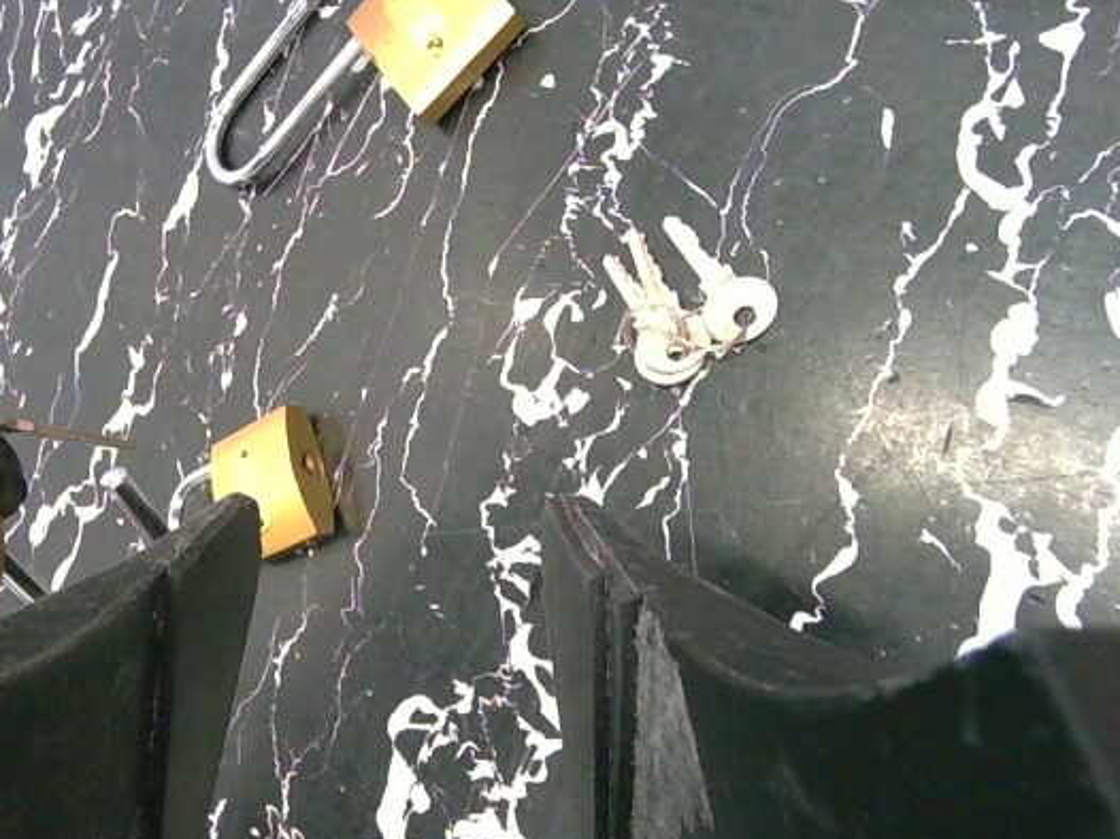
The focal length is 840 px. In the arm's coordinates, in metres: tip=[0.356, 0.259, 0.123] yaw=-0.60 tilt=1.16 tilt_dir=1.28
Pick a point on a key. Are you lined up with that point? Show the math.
Key: pixel (737, 301)
Spot straight below the gripper: (619, 531)
Error right in the image ≈ 0.037 m
Error up in the image ≈ 0.061 m
Image right, in the arm's axes = (cos(yaw), sin(yaw)) = (cos(-0.60), sin(-0.60)) = (0.825, -0.565)
Image up, in the arm's axes = (-sin(yaw), cos(yaw)) = (0.565, 0.825)
Move = error right · image right + error up · image up = 0.037 · (0.825, -0.565) + 0.061 · (0.565, 0.825) = (0.065, 0.029) m
Goal = tip + move = (0.356, 0.259) + (0.065, 0.029) = (0.421, 0.288) m
Distance to move = √(0.065² + 0.029²) = 0.071 m
Lined up (within 0.02 m)? 0.071 ≥ 0.02, so no
